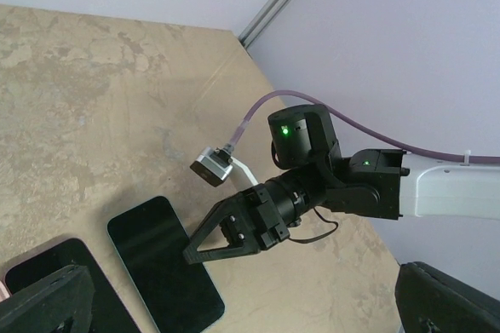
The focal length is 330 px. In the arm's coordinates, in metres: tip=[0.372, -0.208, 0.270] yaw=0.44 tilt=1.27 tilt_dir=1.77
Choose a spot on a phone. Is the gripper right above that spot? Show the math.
Phone: at (178, 291)
Going straight down, the gripper lands: below the image
Error right in the image: about 0.097 m
Error up in the image: about 0.099 m
Image right, in the arm's axes = (cos(yaw), sin(yaw)) = (cos(0.44), sin(0.44)) = (0.905, 0.426)
Image up, in the arm's axes = (-sin(yaw), cos(yaw)) = (-0.426, 0.905)
Move = error right * image right + error up * image up = 0.097 * (0.905, 0.426) + 0.099 * (-0.426, 0.905) = (0.046, 0.131) m
Target = tip + move = (0.372, -0.208) + (0.046, 0.131) = (0.418, -0.077) m
Length of the move = sqrt(0.046^2 + 0.131^2) = 0.139 m
Lined up (within 0.02 m)? 0.139 >= 0.02, so no
